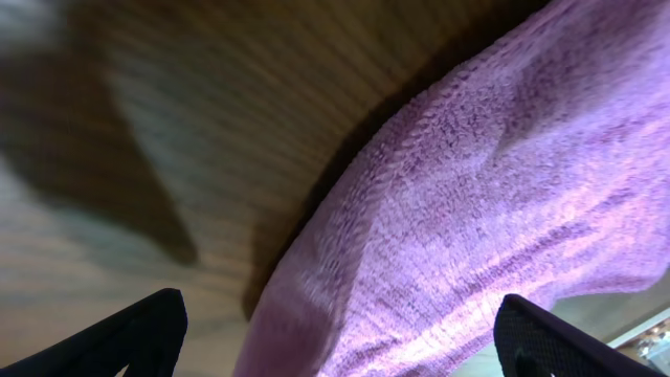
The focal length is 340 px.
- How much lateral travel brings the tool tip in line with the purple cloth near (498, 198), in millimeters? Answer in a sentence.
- The sideways correction needed to align the end effector with the purple cloth near (498, 198) is 67 mm right.
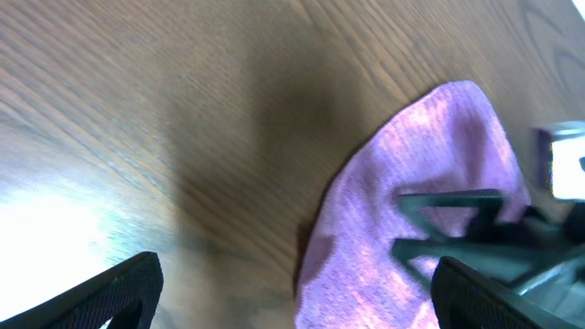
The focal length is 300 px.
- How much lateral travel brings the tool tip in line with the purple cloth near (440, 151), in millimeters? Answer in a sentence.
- The sideways correction needed to align the end effector with the purple cloth near (440, 151) is 145 mm right.
